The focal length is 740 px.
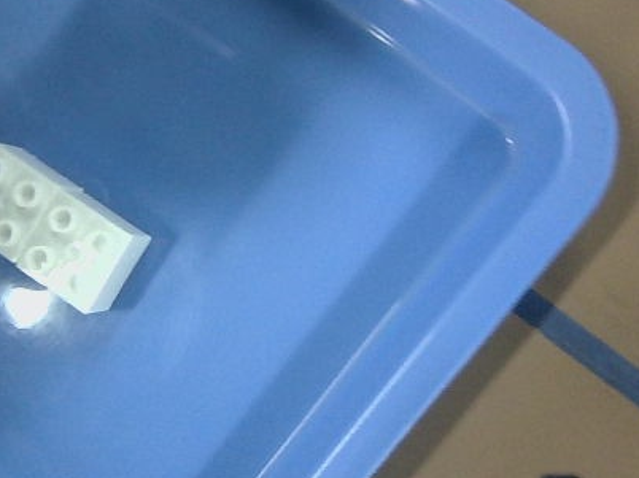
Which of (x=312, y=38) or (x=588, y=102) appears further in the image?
(x=312, y=38)

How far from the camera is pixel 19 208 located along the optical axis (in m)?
0.251

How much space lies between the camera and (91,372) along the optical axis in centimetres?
26.8

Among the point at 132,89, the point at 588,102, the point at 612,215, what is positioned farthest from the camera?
the point at 132,89

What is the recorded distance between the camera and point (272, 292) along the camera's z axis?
0.260 meters

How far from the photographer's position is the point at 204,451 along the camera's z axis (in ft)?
0.861

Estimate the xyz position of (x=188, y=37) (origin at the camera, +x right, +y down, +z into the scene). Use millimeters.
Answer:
(-48, -74, 266)

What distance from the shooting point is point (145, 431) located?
265 millimetres

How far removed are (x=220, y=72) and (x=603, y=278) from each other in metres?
0.147

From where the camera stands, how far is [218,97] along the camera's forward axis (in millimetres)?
264

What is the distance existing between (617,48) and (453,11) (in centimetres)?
6.2

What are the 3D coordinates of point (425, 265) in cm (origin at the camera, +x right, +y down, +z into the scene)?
(3.5, 0.9, 25.3)

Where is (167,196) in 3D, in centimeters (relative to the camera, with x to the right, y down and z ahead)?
(-5.5, -1.6, 26.6)

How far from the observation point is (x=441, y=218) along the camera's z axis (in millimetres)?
253

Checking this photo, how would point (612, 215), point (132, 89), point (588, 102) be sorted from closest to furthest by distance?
point (588, 102)
point (612, 215)
point (132, 89)

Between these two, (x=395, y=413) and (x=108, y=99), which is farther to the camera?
(x=108, y=99)

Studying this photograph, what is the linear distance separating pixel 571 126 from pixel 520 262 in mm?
42

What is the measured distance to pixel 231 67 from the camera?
0.864ft

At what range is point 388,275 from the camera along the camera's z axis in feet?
0.836

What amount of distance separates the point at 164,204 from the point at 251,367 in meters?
0.067

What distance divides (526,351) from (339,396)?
0.063 m

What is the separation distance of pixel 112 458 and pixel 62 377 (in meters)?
0.035

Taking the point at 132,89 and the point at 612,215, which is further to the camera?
the point at 132,89
